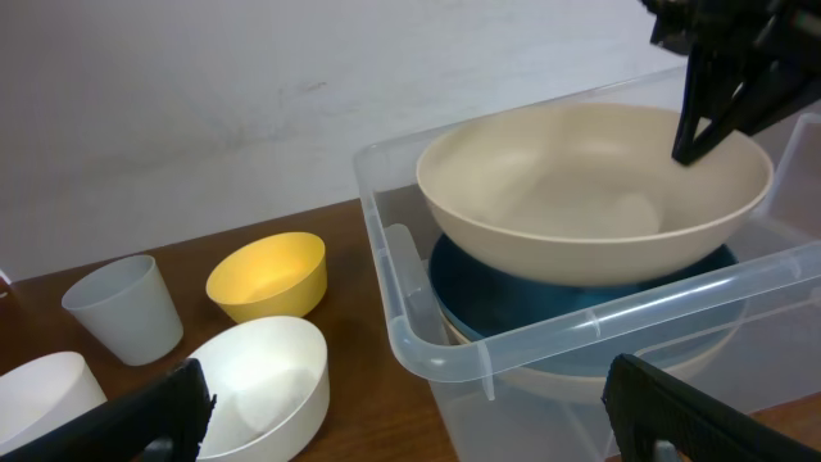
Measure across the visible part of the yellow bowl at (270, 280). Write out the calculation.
Physical size ≈ 11.3 cm
Edge pixels: (207, 283), (324, 271)
Size in the image = √((324 - 207)² + (283 - 271)²) = 118 px
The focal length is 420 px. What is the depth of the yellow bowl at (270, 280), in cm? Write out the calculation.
Distance = focal length · physical size / size in the image = 420 · 11.3 / 118 = 40.2 cm
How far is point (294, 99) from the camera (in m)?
0.563
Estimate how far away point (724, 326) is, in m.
0.188
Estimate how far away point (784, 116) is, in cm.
24.8
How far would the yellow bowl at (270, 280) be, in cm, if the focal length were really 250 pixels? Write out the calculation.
Distance = focal length · physical size / size in the image = 250 · 11.3 / 118 = 23.9 cm
